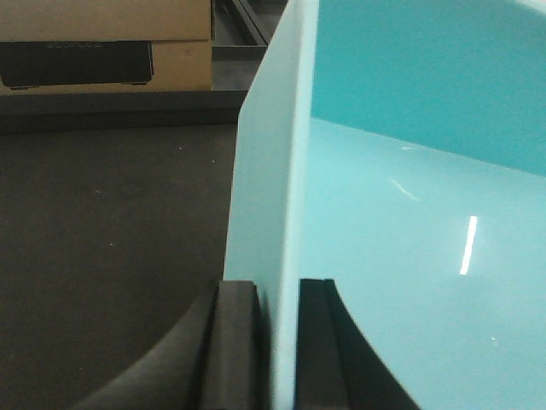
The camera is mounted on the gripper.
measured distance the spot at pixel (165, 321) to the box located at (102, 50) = 18 inches.
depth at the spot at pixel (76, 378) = 19 inches.
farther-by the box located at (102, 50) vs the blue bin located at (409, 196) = 19 inches.
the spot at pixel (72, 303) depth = 21 inches.
